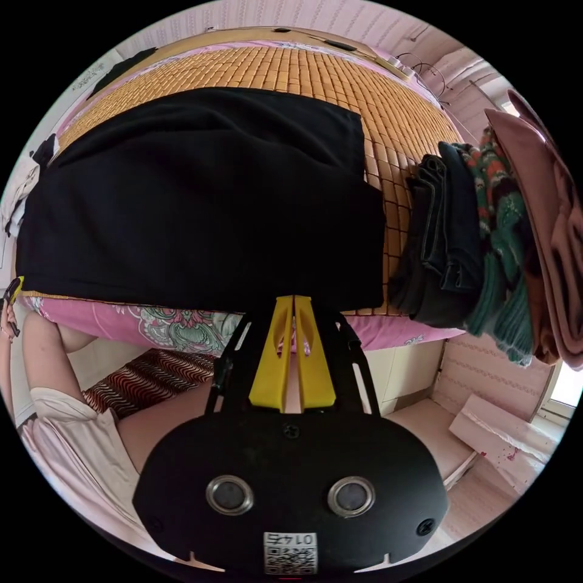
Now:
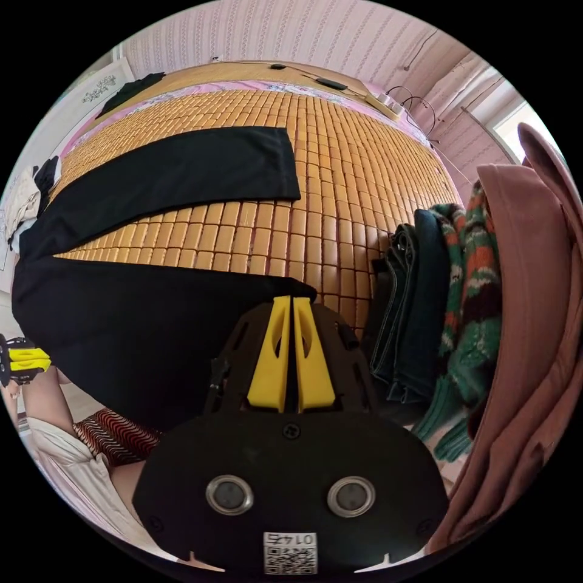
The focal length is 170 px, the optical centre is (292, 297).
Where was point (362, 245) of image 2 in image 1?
[397, 166]
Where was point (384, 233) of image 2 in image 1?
[412, 161]
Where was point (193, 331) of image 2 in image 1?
[247, 220]
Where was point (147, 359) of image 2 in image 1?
[185, 262]
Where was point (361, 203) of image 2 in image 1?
[389, 136]
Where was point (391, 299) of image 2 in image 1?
[432, 200]
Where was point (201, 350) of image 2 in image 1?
[257, 239]
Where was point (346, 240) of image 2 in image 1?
[383, 159]
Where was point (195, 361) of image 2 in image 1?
[248, 254]
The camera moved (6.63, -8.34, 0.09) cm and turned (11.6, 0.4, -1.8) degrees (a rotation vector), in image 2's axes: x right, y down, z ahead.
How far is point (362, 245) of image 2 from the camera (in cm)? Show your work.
Same point in image 1: (397, 166)
Lens distortion: too large to triangulate
Depth ≈ 22.6 cm
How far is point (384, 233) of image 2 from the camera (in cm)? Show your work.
Same point in image 1: (412, 161)
Lens distortion: too large to triangulate
Depth ≈ 23.7 cm
